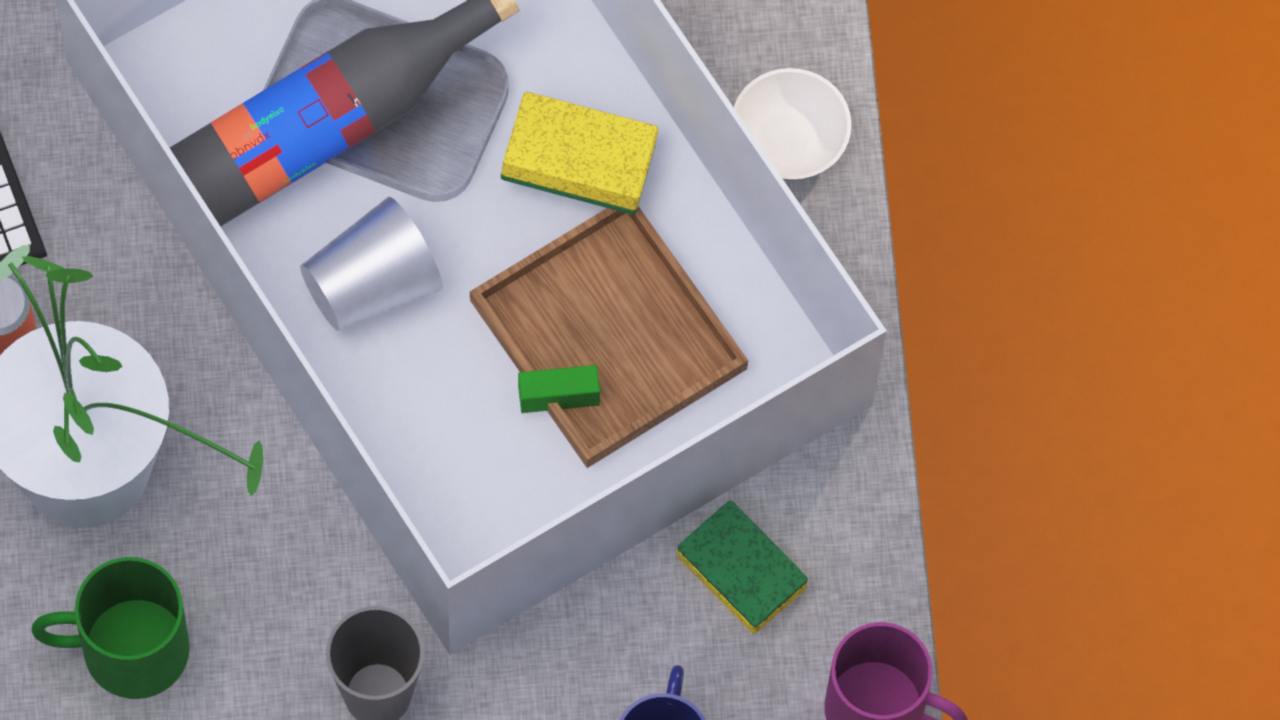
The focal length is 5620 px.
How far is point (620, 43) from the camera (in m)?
4.636
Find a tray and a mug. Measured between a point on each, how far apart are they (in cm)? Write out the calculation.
Tray: pixel (613, 326), depth ≈ 454.5 cm
Mug: pixel (126, 627), depth ≈ 444.8 cm
Difference in the image plane ≈ 45.3 cm
Depth difference = 454.5 − 444.8 = 9.7 cm
Straight-line distance = √(difference in the image plane² + depth difference²) = √(45.3² + 9.7²) = 46.3 cm
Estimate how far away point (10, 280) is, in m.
4.409
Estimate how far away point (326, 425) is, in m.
4.404
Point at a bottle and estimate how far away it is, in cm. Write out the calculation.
Position in the image: (325, 107)
Edges: (328, 51), (376, 131)
Span in pixels = √((376 − 328)² + (131 − 51)²) = 93 px
Actual span ≈ 7.5 cm
Distance from the camera = focal length × actual span / span in pixels = 5620 × 7.5 / 93 = 453.2 cm
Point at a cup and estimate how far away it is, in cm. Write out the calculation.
Position in the image: (375, 662)
Edges: (327, 662), (422, 662)
Span in pixels = 422 − 327 = 95 px
Actual span ≈ 7.4 cm
Distance from the camera = focal length × actual span / span in pixels = 5620 × 7.4 / 95 = 437.8 cm
